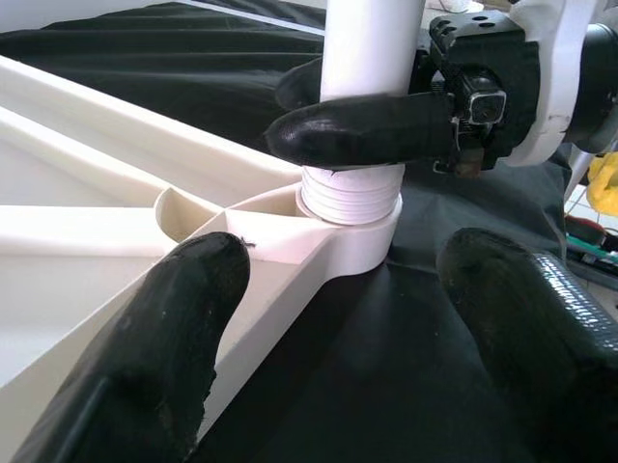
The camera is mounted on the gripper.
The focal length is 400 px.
Along the camera's viewing axis, the spot at pixel (x=338, y=404) is 17.4 cm out.
From the camera's viewpoint, the farther of the spot at pixel (x=13, y=171) and the spot at pixel (x=245, y=70) is the spot at pixel (x=245, y=70).
Between the spot at pixel (x=181, y=337) and the spot at pixel (x=584, y=125), the one lying at greater depth is the spot at pixel (x=584, y=125).
The spot at pixel (x=376, y=86) lies at roughly 14.4 cm from the camera.
Relative to the camera, the spot at pixel (x=447, y=290) sits at a depth of 10.0 cm.
